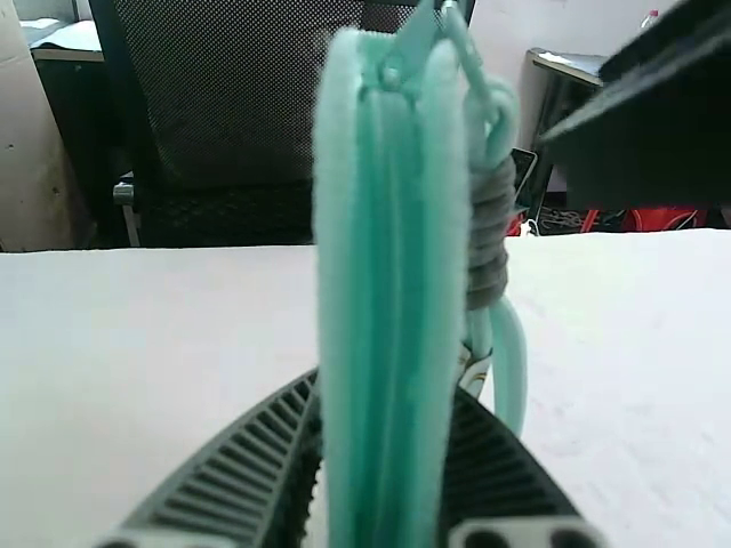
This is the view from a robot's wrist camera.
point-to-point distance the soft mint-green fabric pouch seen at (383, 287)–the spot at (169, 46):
0.617 meters.
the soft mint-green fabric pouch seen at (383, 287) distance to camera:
0.091 meters.
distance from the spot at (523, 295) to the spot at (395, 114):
0.364 meters.
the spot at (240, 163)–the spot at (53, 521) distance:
0.551 meters.
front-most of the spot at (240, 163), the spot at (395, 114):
The spot at (395, 114).
